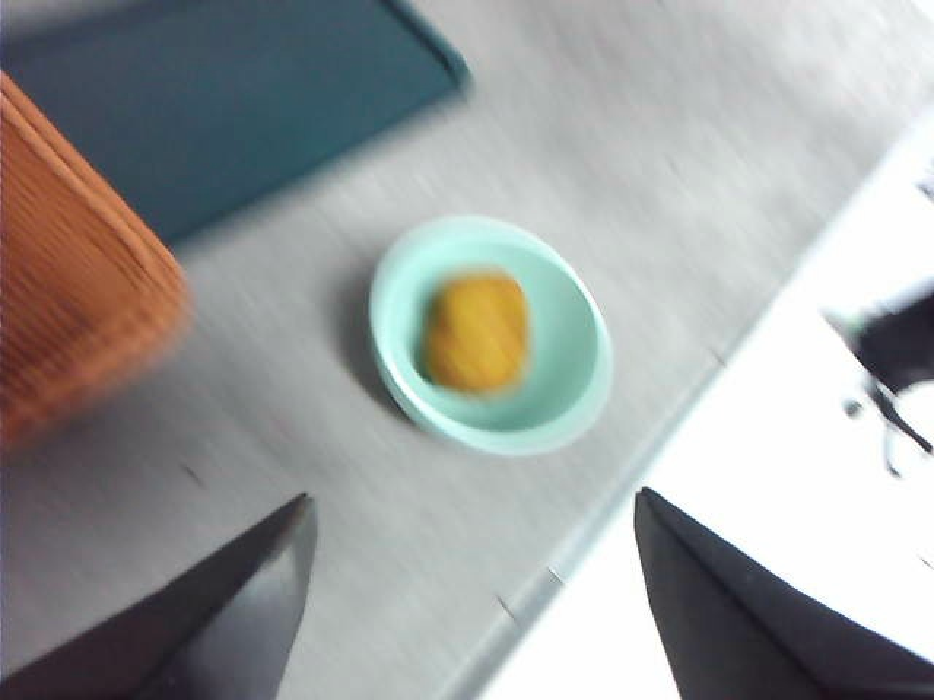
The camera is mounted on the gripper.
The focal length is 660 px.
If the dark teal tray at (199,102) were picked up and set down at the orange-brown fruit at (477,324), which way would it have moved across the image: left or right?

right

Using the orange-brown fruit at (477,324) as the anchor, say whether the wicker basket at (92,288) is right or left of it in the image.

left

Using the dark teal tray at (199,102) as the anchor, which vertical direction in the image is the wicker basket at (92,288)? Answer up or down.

down

